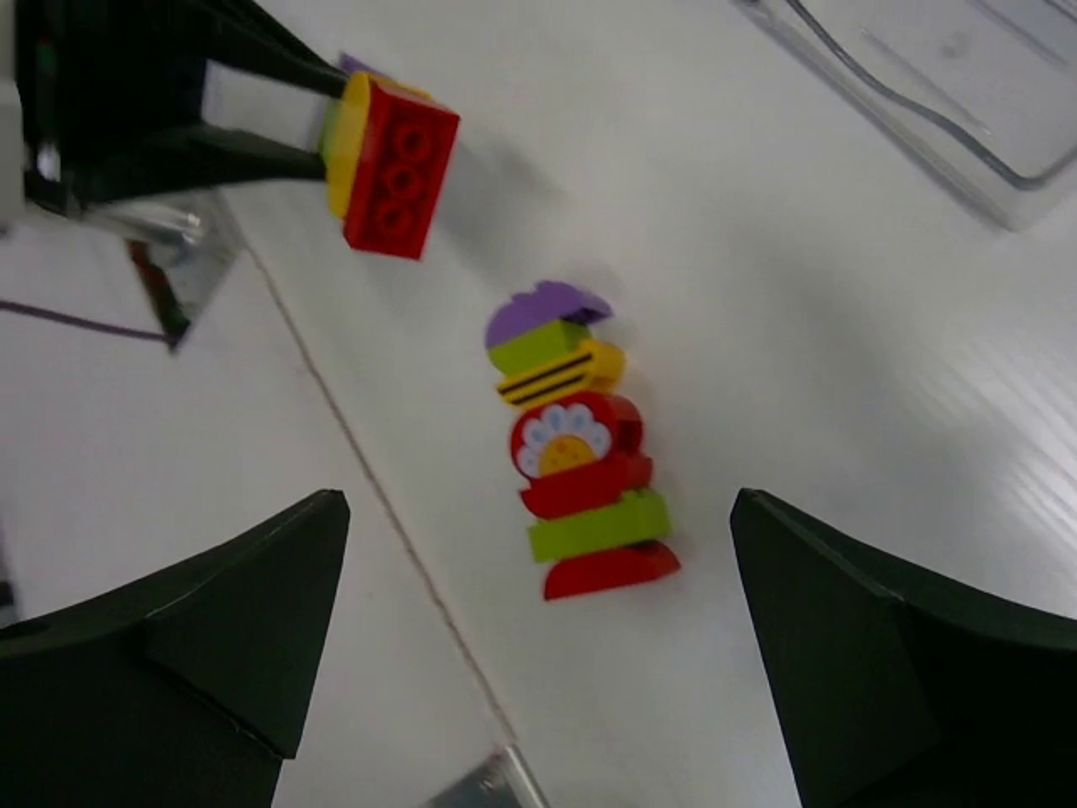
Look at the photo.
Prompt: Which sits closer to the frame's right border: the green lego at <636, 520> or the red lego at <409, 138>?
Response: the green lego

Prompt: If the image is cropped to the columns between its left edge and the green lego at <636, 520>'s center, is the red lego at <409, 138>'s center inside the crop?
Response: yes

